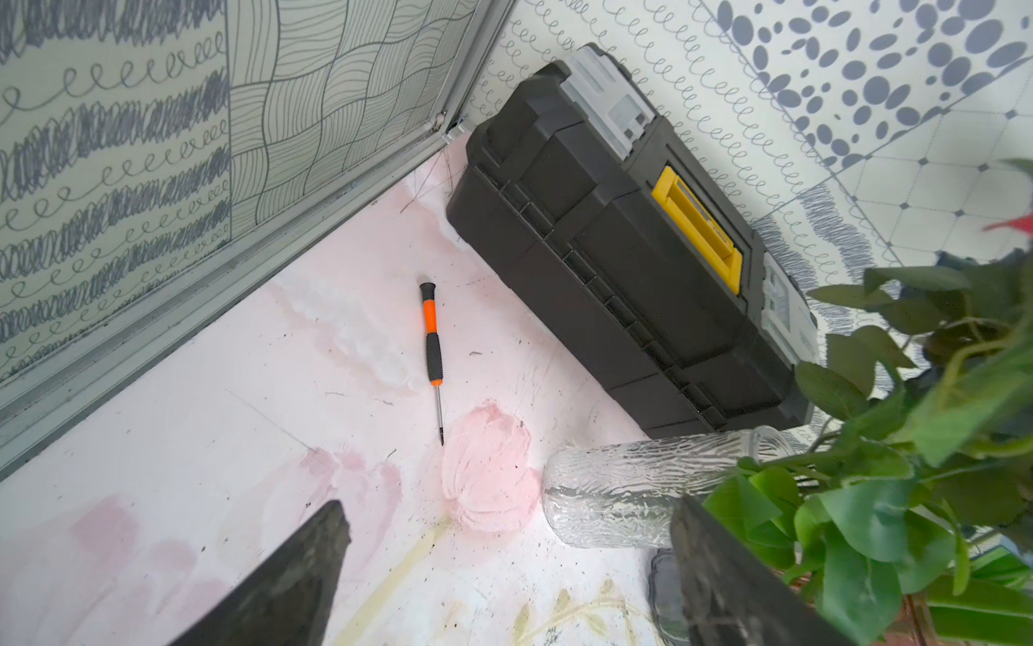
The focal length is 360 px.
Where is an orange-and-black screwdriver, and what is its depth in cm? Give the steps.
Location: (436, 371)
Endpoints: (426, 282), (442, 445)
Size in pixels = sqrt((442 - 426)^2 + (445 - 282)^2) = 164 px
Physical size ≈ 14.4 cm
Depth = focal length * physical size / size in pixels = 360 * 14.4 / 164 = 31.6 cm
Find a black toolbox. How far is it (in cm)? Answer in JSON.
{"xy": [586, 205], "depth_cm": 31.0}
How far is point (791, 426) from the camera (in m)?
0.34
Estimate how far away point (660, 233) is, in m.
0.31
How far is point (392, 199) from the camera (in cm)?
39.1
